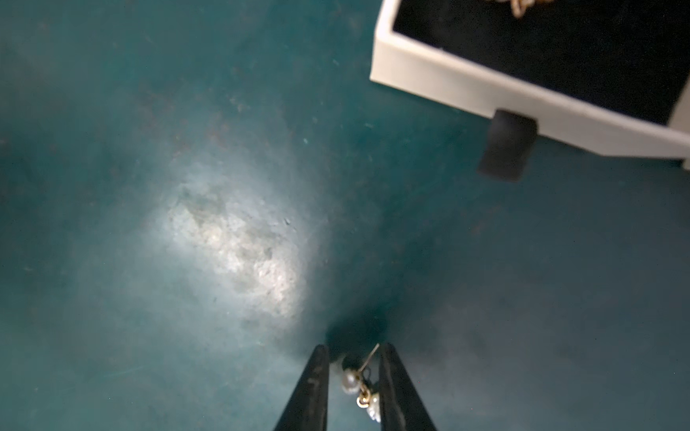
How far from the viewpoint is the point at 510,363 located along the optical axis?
105mm

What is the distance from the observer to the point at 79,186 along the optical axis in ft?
0.32

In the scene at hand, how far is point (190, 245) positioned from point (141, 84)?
54 millimetres

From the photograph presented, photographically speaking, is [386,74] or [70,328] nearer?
[386,74]

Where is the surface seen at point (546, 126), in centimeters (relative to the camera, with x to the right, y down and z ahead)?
(5.8, -2.4, 7.7)

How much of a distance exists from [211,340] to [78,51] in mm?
107

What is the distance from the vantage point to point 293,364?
0.353 ft

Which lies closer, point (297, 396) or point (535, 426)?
point (297, 396)

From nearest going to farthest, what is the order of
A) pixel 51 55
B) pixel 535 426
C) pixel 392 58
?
pixel 392 58
pixel 51 55
pixel 535 426

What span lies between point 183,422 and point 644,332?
0.19 meters

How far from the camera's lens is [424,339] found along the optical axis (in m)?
0.10

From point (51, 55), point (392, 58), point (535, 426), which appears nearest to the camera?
point (392, 58)

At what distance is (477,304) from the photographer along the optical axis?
10.1cm

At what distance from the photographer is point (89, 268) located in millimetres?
102

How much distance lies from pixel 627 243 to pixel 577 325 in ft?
0.11

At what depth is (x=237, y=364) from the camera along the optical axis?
108 millimetres

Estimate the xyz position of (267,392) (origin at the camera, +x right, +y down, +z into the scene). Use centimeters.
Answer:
(-3.2, 6.9, 11.0)

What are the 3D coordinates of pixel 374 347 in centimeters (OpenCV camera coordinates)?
(1.2, 4.8, 10.5)

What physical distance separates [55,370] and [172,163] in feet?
0.33

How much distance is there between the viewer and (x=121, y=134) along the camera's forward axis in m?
0.09

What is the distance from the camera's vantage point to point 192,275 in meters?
0.10

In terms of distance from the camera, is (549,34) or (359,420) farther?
(359,420)

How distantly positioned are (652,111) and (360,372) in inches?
4.94
